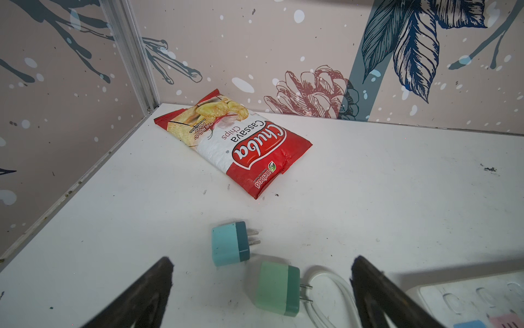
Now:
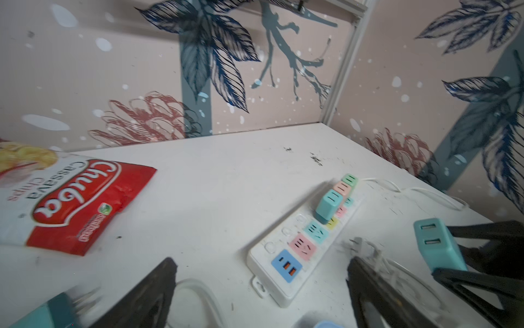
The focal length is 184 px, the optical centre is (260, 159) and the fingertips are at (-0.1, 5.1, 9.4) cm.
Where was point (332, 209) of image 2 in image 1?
out of view
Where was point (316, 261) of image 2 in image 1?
out of view
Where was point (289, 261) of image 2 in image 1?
out of view
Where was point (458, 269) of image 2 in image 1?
out of view
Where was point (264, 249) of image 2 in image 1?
[443, 300]
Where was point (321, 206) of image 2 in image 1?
out of view
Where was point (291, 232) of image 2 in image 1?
[497, 303]
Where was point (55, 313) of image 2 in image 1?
[238, 234]
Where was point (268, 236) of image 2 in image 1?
[451, 285]
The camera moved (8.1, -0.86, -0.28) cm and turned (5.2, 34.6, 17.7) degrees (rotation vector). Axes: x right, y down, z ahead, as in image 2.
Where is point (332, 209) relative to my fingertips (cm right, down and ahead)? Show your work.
Same point in image 1: out of view, so can't triangulate
Depth ≈ 30.9 cm
Right of the camera ≈ 12.0 cm
Down from the camera ≈ 7.8 cm
Offset = (right, down, depth) - fingertips = (12.0, 7.8, 30.9) - (-0.1, 5.1, 9.4) = (12.1, 2.7, 21.5) cm
Between the fingers? no
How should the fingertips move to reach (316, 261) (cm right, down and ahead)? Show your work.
Same point in image 1: out of view, so can't triangulate
Depth ≈ 27.0 cm
Right of the camera ≈ 8.2 cm
Down from the camera ≈ 14.0 cm
Offset = (right, down, depth) - fingertips = (8.2, 14.0, 27.0) - (-0.1, 5.1, 9.4) = (8.3, 8.9, 17.6) cm
Between the fingers? no
